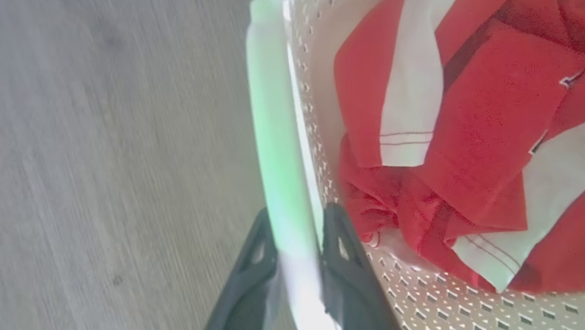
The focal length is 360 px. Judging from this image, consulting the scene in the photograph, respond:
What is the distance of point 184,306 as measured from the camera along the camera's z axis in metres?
0.39

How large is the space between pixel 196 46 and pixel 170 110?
73 millimetres

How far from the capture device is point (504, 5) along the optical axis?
0.17 m

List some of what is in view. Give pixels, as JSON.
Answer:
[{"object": "side handle", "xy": [275, 98]}]

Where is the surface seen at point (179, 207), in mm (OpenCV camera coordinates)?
(-119, 44, 390)

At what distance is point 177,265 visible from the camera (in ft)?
1.27

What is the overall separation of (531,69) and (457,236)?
87 millimetres

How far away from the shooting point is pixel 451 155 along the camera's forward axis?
0.17 meters

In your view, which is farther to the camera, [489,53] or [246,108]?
[246,108]

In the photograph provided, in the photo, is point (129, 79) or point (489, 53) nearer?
point (489, 53)

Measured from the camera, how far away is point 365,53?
17.8cm

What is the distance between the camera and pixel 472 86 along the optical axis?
0.17 m

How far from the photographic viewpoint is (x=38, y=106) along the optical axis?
397 mm

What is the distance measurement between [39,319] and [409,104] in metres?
0.44

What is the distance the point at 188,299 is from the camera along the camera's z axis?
0.39 m

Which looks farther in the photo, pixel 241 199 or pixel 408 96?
pixel 241 199

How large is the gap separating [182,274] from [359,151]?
0.28m

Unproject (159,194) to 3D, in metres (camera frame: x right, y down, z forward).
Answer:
(-0.140, 0.031, 0.391)
